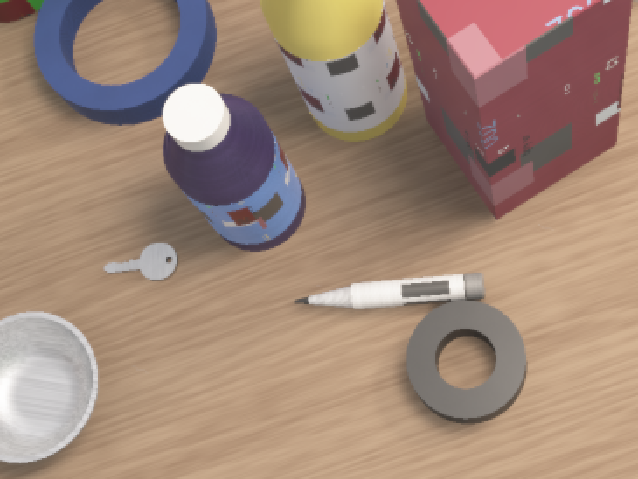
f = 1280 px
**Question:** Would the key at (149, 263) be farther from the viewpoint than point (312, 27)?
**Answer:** yes

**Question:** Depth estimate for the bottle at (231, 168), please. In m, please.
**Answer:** 0.628

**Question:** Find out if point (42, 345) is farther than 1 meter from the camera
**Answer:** no

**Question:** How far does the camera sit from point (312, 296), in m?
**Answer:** 0.707

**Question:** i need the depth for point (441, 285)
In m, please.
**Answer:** 0.691

